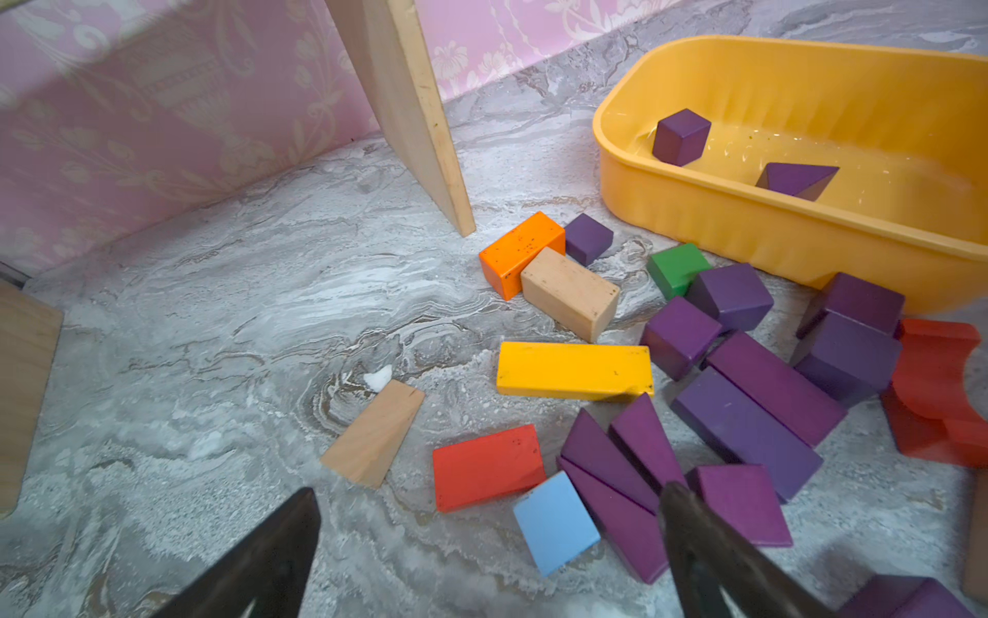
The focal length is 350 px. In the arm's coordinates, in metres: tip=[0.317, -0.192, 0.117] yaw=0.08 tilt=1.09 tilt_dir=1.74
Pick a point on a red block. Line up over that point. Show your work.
Red block: at (485, 468)
Where the gripper would land: (518, 526)
Offset right in the image ≈ -0.018 m
Offset up in the image ≈ 0.027 m
Image right, in the arm's axes = (cos(yaw), sin(yaw)) = (cos(0.08), sin(0.08)) = (0.997, 0.080)
Image up, in the arm's axes = (-sin(yaw), cos(yaw)) = (-0.080, 0.997)
Move = offset right × image right + offset up × image up = -0.018 × (0.997, 0.080) + 0.027 × (-0.080, 0.997) = (-0.020, 0.025) m
Target = tip + move = (0.317, -0.192) + (-0.020, 0.025) = (0.297, -0.167) m
Length of the move = √((-0.020)² + 0.025²) = 0.032 m
Lined up to begin with (within 0.02 m)? 0.032 ≥ 0.02, so no
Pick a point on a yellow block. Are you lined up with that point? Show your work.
Yellow block: at (540, 370)
Where the gripper would land: (518, 526)
Offset right in the image ≈ 0.016 m
Offset up in the image ≈ 0.078 m
Image right, in the arm's axes = (cos(yaw), sin(yaw)) = (cos(0.08), sin(0.08)) = (0.997, 0.080)
Image up, in the arm's axes = (-sin(yaw), cos(yaw)) = (-0.080, 0.997)
Move = offset right × image right + offset up × image up = 0.016 × (0.997, 0.080) + 0.078 × (-0.080, 0.997) = (0.010, 0.079) m
Target = tip + move = (0.317, -0.192) + (0.010, 0.079) = (0.327, -0.113) m
Length of the move = √(0.010² + 0.079²) = 0.080 m
Lined up (within 0.02 m)? 0.080 ≥ 0.02, so no
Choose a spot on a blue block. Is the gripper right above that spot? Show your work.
Blue block: at (561, 533)
Where the gripper would land: (518, 526)
Offset right in the image ≈ 0.019 m
Offset up in the image ≈ -0.003 m
Image right, in the arm's axes = (cos(yaw), sin(yaw)) = (cos(0.08), sin(0.08)) = (0.997, 0.080)
Image up, in the arm's axes = (-sin(yaw), cos(yaw)) = (-0.080, 0.997)
Move = offset right × image right + offset up × image up = 0.019 × (0.997, 0.080) + (-0.003) × (-0.080, 0.997) = (0.019, -0.001) m
Target = tip + move = (0.317, -0.192) + (0.019, -0.001) = (0.336, -0.193) m
Length of the move = √(0.019² + (-0.001)²) = 0.019 m
Lined up (within 0.02 m)? 0.019 < 0.02, so yes
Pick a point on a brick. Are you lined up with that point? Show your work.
Brick: at (800, 406)
Where the gripper would land: (518, 526)
Offset right in the image ≈ 0.146 m
Offset up in the image ≈ 0.048 m
Image right, in the arm's axes = (cos(yaw), sin(yaw)) = (cos(0.08), sin(0.08)) = (0.997, 0.080)
Image up, in the arm's axes = (-sin(yaw), cos(yaw)) = (-0.080, 0.997)
Move = offset right × image right + offset up × image up = 0.146 × (0.997, 0.080) + 0.048 × (-0.080, 0.997) = (0.142, 0.060) m
Target = tip + move = (0.317, -0.192) + (0.142, 0.060) = (0.459, -0.132) m
Length of the move = √(0.142² + 0.060²) = 0.154 m
Lined up (within 0.02 m)? 0.154 ≥ 0.02, so no
